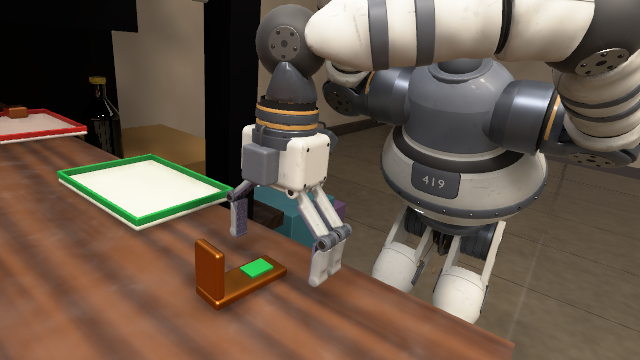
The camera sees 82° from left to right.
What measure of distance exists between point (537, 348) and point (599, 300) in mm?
613

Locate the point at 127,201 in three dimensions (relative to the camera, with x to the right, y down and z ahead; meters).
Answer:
(-0.284, 0.032, 0.545)

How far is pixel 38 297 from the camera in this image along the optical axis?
35.4cm

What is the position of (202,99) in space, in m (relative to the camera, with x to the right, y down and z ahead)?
(-0.904, -0.620, 2.850)

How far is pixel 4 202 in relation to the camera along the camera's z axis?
0.523 metres

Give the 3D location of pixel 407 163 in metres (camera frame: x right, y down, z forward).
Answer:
(0.171, -0.032, 0.724)

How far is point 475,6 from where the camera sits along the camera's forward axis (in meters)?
0.295

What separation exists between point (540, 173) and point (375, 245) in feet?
4.737

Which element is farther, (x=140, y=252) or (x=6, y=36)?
(x=6, y=36)

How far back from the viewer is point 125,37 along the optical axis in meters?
2.271

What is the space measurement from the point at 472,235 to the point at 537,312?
1.113 m

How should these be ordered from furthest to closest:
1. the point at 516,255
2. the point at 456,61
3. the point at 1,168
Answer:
the point at 516,255 → the point at 1,168 → the point at 456,61

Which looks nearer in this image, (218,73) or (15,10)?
(218,73)

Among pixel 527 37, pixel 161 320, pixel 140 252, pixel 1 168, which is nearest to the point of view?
pixel 527 37

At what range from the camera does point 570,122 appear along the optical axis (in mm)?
514

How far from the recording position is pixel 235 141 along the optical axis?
3.305 ft

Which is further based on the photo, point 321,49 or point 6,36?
point 6,36

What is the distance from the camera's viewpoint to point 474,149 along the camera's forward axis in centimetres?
64.1

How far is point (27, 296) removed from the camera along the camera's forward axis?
35.4cm

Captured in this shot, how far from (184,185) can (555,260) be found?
2220 mm

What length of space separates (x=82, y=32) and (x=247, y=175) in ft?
5.431

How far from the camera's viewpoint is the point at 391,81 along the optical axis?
677mm

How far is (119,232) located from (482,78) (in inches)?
22.66
